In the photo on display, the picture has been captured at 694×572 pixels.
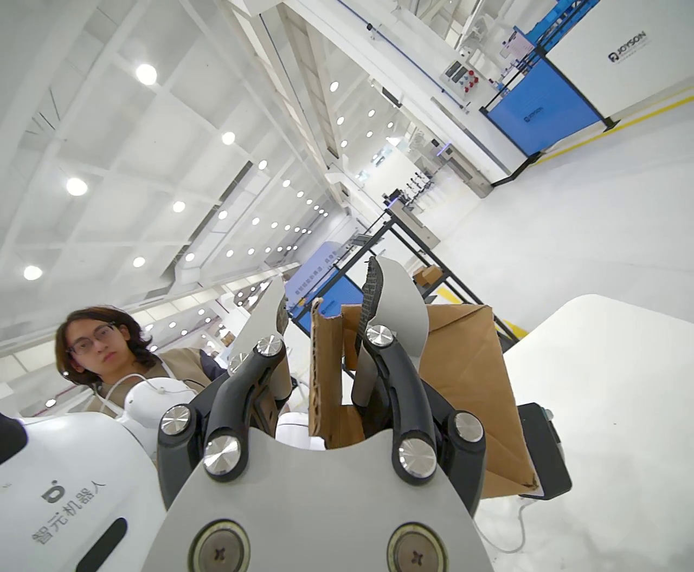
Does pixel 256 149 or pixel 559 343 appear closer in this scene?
pixel 559 343

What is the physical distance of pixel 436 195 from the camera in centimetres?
518.8

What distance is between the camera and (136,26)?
2258mm

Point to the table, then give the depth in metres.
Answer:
(608, 368), 0.385 metres

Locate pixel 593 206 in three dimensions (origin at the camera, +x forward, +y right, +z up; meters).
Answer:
(1.852, 2.021, 0.557)

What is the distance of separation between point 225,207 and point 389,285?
5.409 m

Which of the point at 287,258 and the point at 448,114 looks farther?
the point at 287,258

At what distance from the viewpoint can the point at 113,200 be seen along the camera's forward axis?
324.6cm

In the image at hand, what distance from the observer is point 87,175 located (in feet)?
9.231

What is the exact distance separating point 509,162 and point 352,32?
8.434ft

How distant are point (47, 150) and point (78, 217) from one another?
892mm

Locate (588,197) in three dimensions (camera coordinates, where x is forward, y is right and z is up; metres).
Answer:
(1.994, 2.125, 0.671)

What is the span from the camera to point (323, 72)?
377.0cm

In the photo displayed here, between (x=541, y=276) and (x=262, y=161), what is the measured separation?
4.763 metres

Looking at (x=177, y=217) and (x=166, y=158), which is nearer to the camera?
(x=166, y=158)

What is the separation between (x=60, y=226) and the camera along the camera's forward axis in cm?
291.3

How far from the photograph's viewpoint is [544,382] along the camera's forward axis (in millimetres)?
469

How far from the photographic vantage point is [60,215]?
2.840 meters
